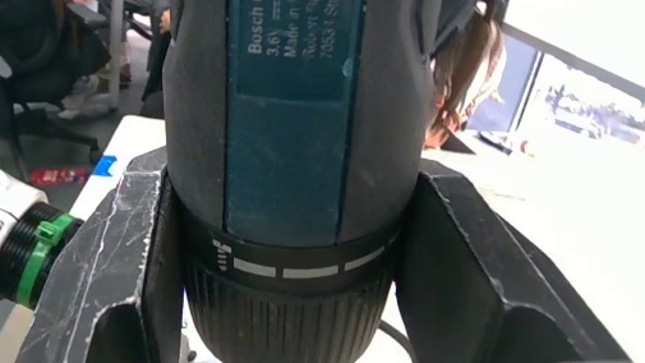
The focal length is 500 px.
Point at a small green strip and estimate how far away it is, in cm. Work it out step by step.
Pixel: (49, 230)
Endpoints: (16, 302), (58, 217)
Size in pixels = √((58 - 16)² + (302 - 217)²) = 95 px
True size ≈ 5.0 cm
Distance = focal length × true size / size in pixels = 500 × 5.0 / 95 = 26.3 cm
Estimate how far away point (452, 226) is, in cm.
6.5
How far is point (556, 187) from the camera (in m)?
0.593
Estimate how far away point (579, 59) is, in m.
0.963
